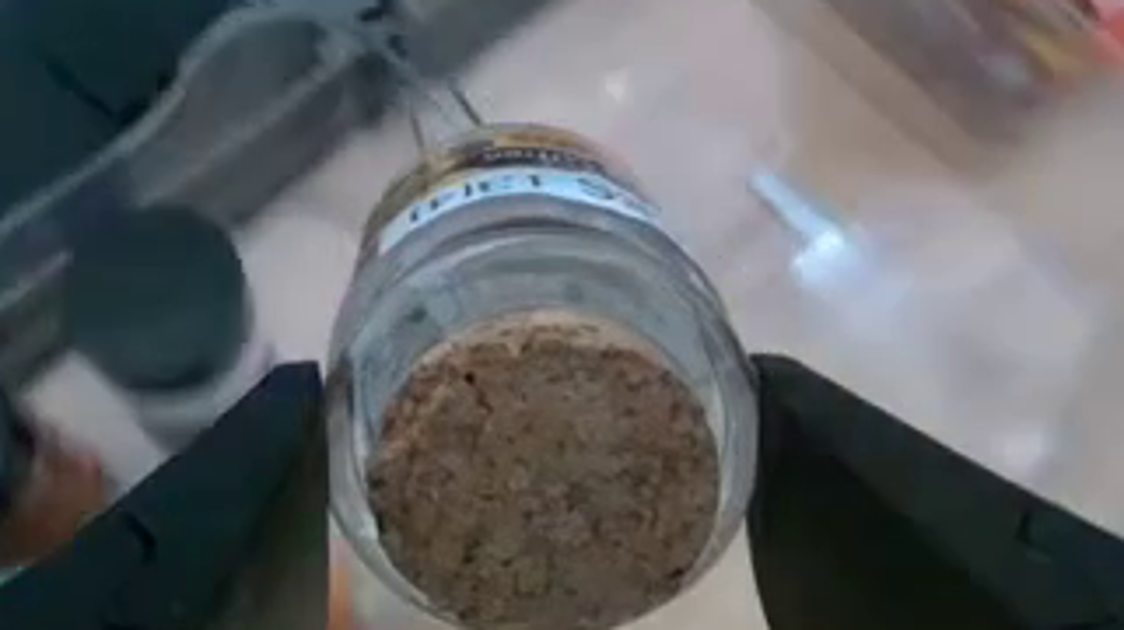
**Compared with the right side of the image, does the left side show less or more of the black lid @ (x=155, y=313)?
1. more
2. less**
1

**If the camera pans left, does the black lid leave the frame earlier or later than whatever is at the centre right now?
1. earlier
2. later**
2

